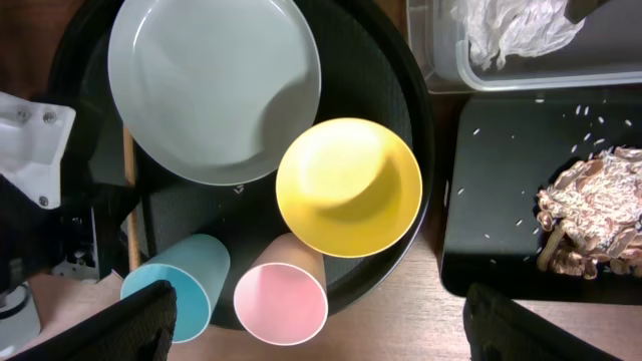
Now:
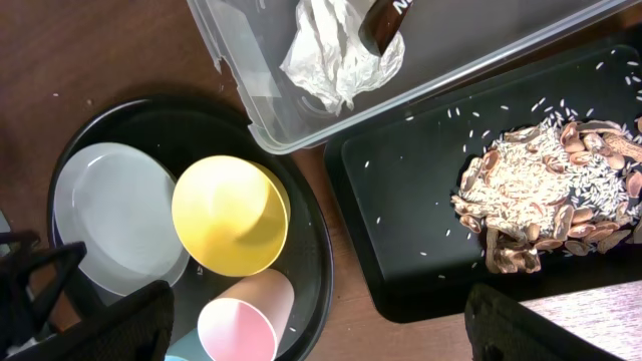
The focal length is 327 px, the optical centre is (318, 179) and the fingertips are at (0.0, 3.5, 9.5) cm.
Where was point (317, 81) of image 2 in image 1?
[475, 22]
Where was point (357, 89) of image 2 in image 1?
[511, 49]
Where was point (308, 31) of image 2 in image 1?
out of view
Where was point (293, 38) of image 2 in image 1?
out of view
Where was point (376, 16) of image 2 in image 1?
out of view
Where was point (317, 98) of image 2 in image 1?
[469, 41]
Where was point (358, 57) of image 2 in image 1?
[534, 14]
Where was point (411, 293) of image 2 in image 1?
[461, 269]
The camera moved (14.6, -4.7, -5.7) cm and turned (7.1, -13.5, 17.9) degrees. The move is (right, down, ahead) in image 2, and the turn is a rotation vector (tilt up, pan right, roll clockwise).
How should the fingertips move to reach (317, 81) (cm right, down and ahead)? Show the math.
Match in image 1: (475, 22)
Lens distortion: small
Without the rotation = (475, 22) rotated by (-7.1, 13.5, -17.9) degrees = (511, -3)
Shift in x = 511 - 317 = 194 px
Pixels from centre = 511 - 318 = 193 px
Depth = (focal length * move right - pixels from centre * move ahead) / shift = (327 * 14.6 - 193 * (-5.7)) / 194 = (4774.2 - (-1100.1)) / 194 = 5874.3 / 194 = 30.3 cm
Right of the camera = (x - centre x) * depth / focal length = (317 - 318) * 30.3 / 327 = -0.1 cm
Down from the camera = (y - centre y) * depth / focal length = (81 - 179) * 30.3 / 327 = -9.1 cm
Offset = (right, down, depth) - fingertips = (-0.1, -9.1, 30.3) - (0.0, 3.5, 9.5) = (-0.1, -12.6, 20.8) cm
Would closing now pinch that exact spot? no
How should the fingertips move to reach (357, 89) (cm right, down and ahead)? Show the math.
Match in image 1: (511, 49)
Lens distortion: small
Without the rotation = (511, 49) rotated by (-7.1, 13.5, -17.9) degrees = (564, 6)
Shift in x = 564 - 357 = 207 px
Pixels from centre = 564 - 318 = 246 px
Depth = (focal length * move right - pixels from centre * move ahead) / shift = (327 * 14.6 - 246 * (-5.7)) / 207 = (4774.2 - (-1402.2)) / 207 = 6176.4 / 207 = 29.8 cm
Right of the camera = (x - centre x) * depth / focal length = (357 - 318) * 29.8 / 327 = 3.6 cm
Down from the camera = (y - centre y) * depth / focal length = (89 - 179) * 29.8 / 327 = -8.2 cm
Offset = (right, down, depth) - fingertips = (3.6, -8.2, 29.8) - (0.0, 3.5, 9.5) = (3.6, -11.7, 20.3) cm
Would closing now pinch that exact spot? no
